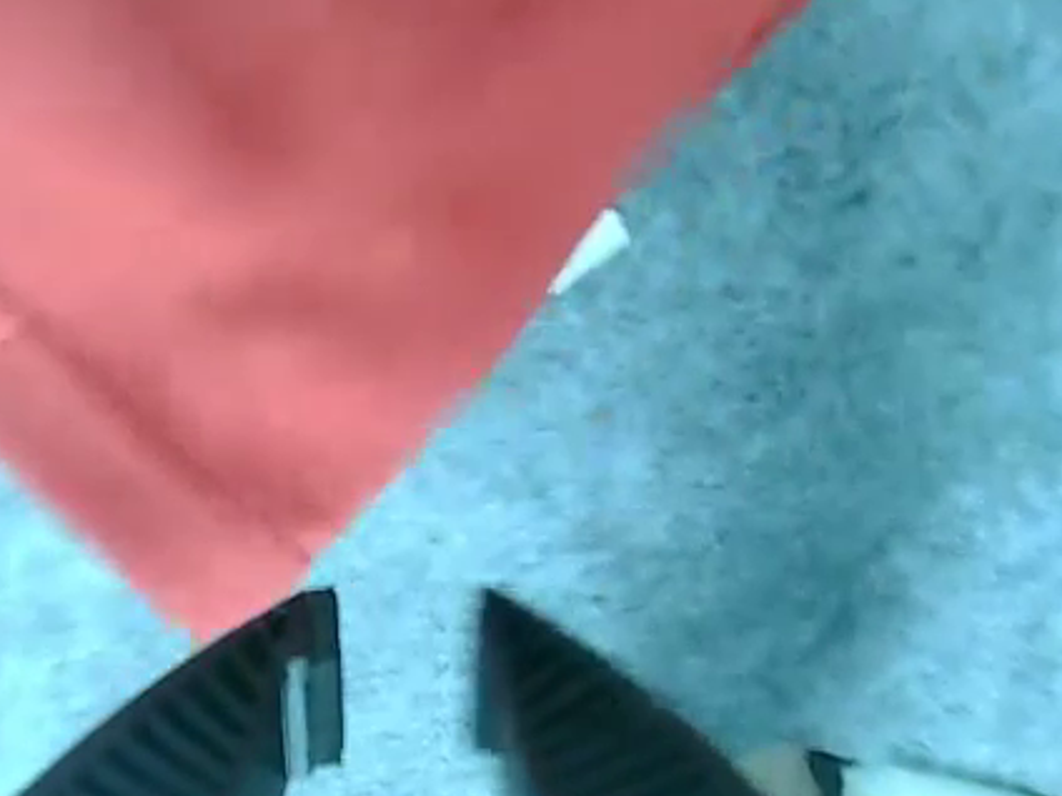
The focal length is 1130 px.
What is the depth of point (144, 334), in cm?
17.3
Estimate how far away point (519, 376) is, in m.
0.184
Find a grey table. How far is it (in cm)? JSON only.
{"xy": [938, 429], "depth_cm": 19.7}
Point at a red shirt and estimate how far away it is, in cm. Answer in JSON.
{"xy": [236, 153], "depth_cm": 16.1}
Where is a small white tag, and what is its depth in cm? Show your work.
Pixel: (594, 249)
Opposite edges: (551, 292), (623, 220)
Size in pixels = sqrt((623 - 551)^2 + (292 - 220)^2) = 102 px
Physical size: about 1.5 cm
Distance from the camera = focal length * physical size / size in pixels = 1130 * 1.5 / 102 = 16.6 cm
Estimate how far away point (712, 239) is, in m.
0.175
